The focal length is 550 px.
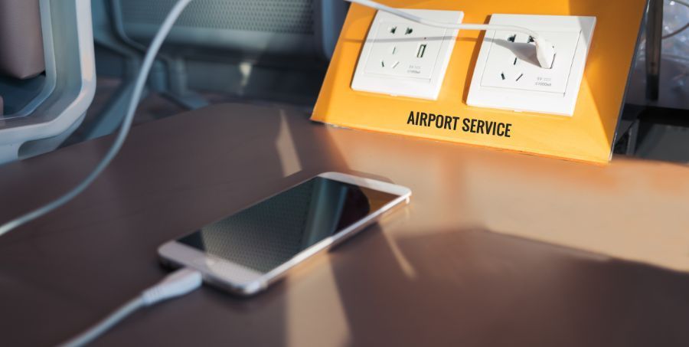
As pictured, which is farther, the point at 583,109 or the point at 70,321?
the point at 583,109

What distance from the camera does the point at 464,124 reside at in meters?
0.54

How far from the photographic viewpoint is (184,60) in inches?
40.1

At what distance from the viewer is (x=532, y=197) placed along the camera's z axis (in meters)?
0.43

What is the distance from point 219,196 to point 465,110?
25 centimetres

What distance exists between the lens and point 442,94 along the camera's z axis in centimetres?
56

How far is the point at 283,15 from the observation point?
82cm

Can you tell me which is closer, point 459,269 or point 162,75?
point 459,269

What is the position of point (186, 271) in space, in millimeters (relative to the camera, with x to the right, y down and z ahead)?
(-92, 57, 323)

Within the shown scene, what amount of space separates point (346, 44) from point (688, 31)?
41cm

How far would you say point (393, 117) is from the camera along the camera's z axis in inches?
22.9

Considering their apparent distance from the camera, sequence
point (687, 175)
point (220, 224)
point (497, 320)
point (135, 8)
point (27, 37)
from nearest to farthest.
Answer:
point (497, 320)
point (220, 224)
point (687, 175)
point (27, 37)
point (135, 8)

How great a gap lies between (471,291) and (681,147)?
15.6 inches

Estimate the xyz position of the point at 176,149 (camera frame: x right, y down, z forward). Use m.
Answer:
(-0.17, -0.02, 0.57)

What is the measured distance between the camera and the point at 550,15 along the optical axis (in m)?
0.54

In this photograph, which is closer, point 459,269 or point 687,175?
point 459,269

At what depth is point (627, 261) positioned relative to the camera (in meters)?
0.34

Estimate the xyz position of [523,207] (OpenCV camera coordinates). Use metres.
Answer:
(0.13, 0.03, 0.41)

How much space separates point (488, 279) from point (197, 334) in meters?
0.16

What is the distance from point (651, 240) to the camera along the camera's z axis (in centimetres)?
36

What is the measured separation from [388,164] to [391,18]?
0.66 feet

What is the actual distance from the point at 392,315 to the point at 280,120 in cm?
40

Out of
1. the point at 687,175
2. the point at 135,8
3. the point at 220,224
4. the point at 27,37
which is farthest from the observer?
the point at 135,8
